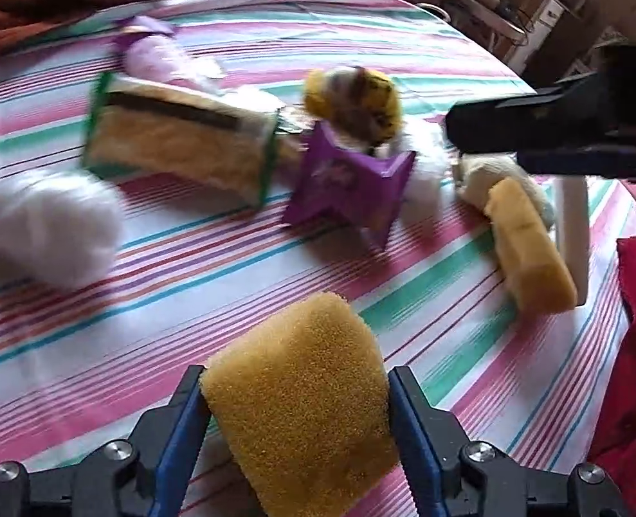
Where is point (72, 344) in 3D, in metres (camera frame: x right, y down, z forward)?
(-0.095, 0.033, 0.130)

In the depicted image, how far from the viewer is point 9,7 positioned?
19.9 cm

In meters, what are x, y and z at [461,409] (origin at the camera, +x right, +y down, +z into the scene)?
(0.070, 0.073, 0.173)

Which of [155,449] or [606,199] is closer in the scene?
[155,449]

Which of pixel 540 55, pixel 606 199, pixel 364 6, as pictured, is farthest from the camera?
pixel 540 55

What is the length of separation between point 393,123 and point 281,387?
203 millimetres

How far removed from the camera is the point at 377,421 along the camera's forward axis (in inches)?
4.49

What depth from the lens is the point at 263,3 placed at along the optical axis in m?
0.383

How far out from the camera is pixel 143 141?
0.181 meters

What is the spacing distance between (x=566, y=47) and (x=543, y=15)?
21.16 inches

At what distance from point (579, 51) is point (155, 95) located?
2784mm

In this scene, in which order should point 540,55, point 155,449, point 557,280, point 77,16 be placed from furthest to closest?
1. point 540,55
2. point 77,16
3. point 557,280
4. point 155,449

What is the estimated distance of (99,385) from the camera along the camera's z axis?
0.125m

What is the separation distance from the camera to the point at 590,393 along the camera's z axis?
20.7 centimetres

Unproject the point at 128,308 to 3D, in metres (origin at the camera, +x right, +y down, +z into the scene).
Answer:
(-0.078, 0.020, 0.148)

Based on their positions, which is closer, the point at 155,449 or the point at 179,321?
the point at 155,449

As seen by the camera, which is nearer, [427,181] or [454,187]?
[427,181]

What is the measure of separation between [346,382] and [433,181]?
0.507 ft

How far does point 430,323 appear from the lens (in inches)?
7.81

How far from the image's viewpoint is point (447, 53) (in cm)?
50.8

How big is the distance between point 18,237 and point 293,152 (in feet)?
0.504

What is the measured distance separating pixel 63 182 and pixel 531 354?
26.0 centimetres

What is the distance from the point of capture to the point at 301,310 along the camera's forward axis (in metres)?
0.121
